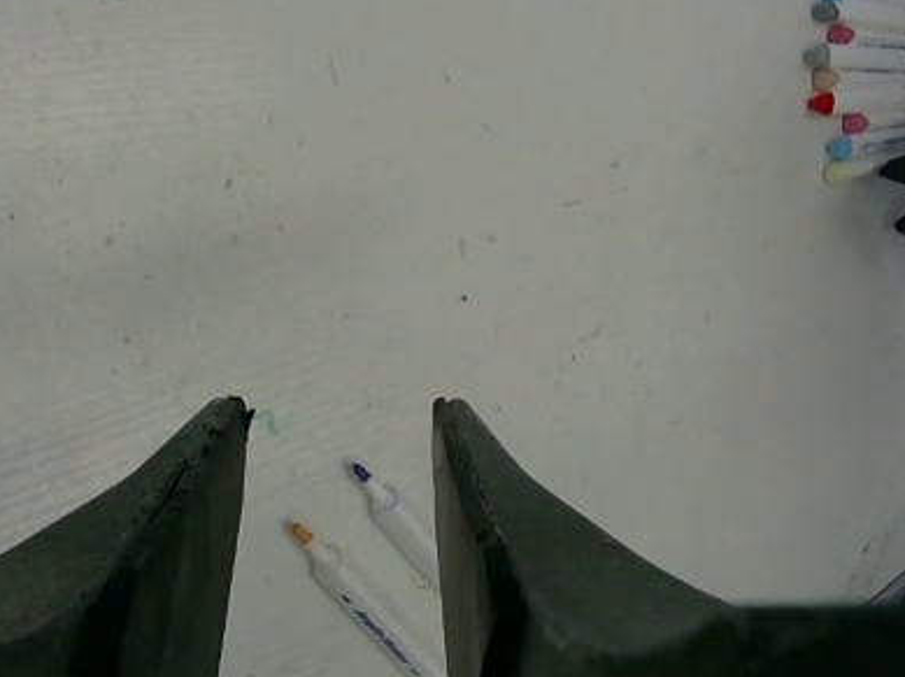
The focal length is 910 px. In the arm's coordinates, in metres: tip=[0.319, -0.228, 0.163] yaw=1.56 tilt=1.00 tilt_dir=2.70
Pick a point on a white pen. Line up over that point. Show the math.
White pen: pixel (394, 519)
Where the gripper would land: (93, 350)
Offset right in the picture ≈ 0.112 m
Offset up in the picture ≈ -0.067 m
Picture right, in the arm's axes = (cos(yaw), sin(yaw)) = (cos(1.56), sin(1.56)) = (0.011, 1.000)
Picture up, in the arm's axes = (-sin(yaw), cos(yaw)) = (-1.000, 0.011)
Move = offset right * picture right + offset up * picture up = 0.112 * (0.011, 1.000) + (-0.067) * (-1.000, 0.011) = (0.068, 0.111) m
Goal = tip + move = (0.319, -0.228) + (0.068, 0.111) = (0.387, -0.117) m
Length of the move = sqrt(0.068^2 + 0.111^2) = 0.130 m
Lined up already (within 0.02 m)? 0.130 >= 0.02, so no
